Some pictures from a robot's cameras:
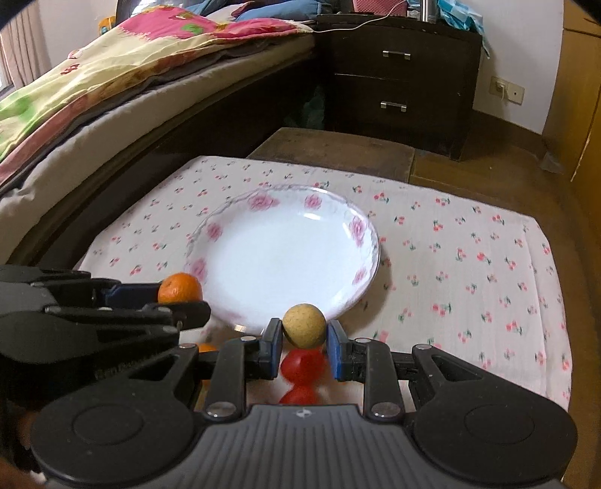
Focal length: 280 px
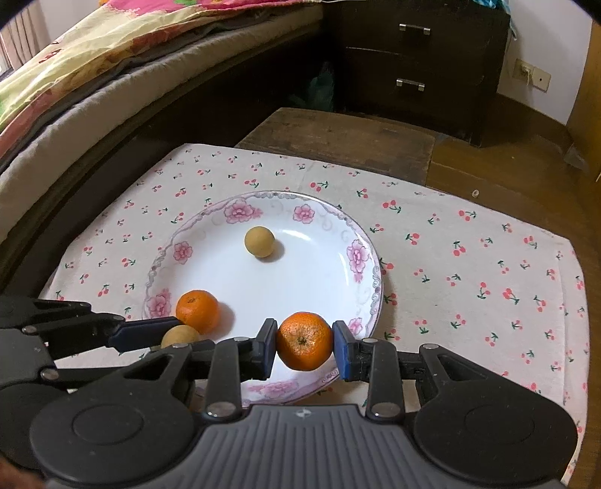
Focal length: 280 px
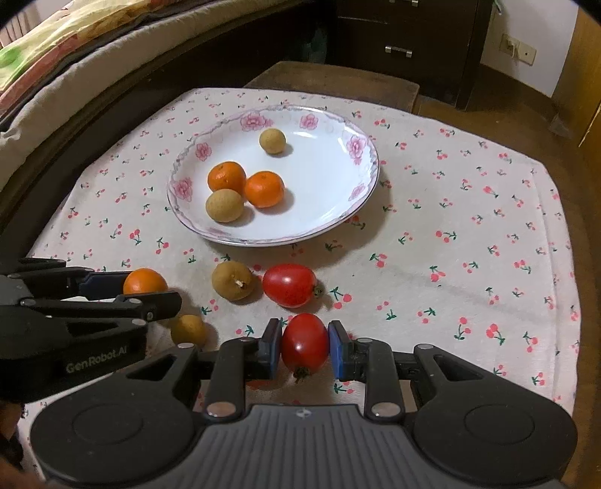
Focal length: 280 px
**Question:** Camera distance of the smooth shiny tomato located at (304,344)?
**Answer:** 12.8 centimeters.

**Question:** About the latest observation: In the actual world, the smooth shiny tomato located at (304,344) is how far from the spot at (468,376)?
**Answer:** 7.7 centimeters.

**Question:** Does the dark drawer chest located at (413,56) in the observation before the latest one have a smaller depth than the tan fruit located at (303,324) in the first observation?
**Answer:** Nope.

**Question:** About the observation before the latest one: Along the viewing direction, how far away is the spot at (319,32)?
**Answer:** 66.0 centimeters.

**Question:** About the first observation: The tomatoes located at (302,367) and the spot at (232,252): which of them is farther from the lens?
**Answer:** The spot at (232,252).

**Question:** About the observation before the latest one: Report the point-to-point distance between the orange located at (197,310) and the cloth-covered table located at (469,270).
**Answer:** 23.2 centimeters.

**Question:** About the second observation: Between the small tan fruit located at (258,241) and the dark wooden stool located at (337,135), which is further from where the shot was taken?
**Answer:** The dark wooden stool.

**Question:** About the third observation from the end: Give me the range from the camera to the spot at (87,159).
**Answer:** 28.4 centimeters.

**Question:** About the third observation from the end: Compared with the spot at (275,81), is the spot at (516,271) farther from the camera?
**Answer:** Nope.

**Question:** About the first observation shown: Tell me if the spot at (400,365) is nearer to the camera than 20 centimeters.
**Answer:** Yep.

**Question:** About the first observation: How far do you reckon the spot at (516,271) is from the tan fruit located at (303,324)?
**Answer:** 26.6 centimeters.

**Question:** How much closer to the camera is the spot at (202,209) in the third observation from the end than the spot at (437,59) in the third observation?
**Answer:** 31.9 centimeters.

